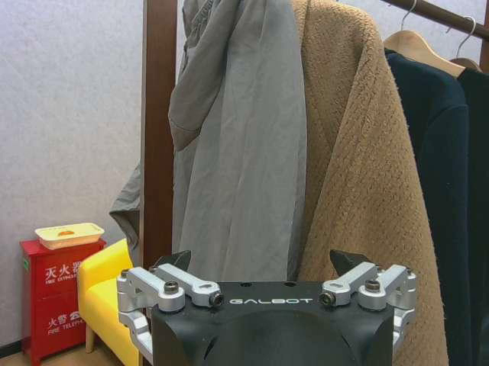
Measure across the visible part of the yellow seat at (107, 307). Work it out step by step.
Physical size: about 51.3 cm
Endpoints: (102, 250), (111, 351)
Apparent size = sqrt((111 - 102)^2 + (351 - 250)^2) = 101 px
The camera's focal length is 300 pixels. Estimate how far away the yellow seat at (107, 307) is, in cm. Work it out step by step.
Depth = focal length * physical size / apparent size = 300 * 51.3 / 101 = 152.4 cm
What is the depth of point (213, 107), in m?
0.309
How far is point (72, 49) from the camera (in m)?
1.632
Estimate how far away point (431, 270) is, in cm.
22.8
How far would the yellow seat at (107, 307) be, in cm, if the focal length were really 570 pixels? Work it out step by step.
Depth = focal length * physical size / apparent size = 570 * 51.3 / 101 = 289.5 cm
